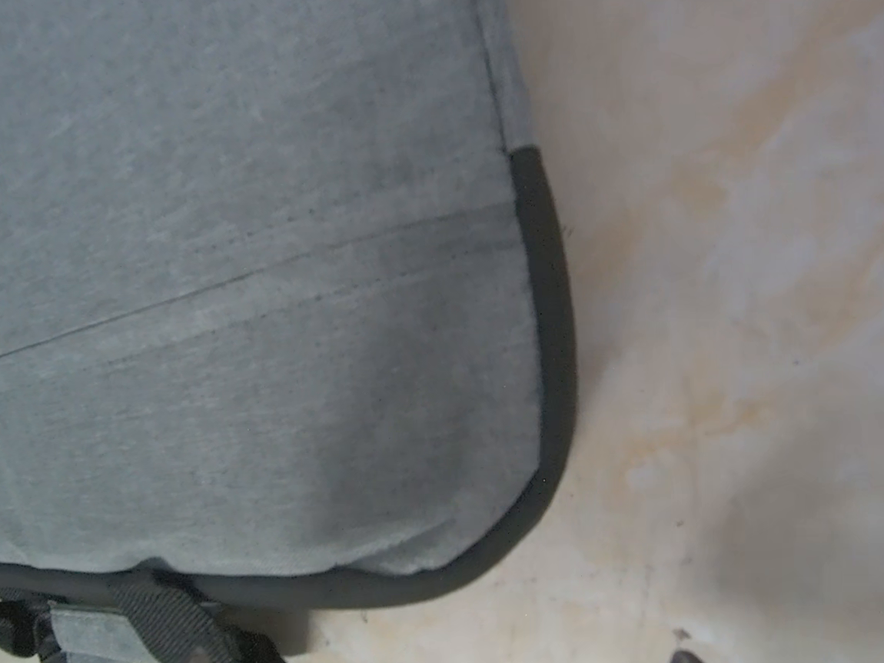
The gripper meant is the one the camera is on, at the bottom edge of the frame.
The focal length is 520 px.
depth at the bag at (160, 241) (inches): 5.0
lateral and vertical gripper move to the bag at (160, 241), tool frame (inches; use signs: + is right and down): [-2.8, -2.2]
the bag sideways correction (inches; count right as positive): -2.8
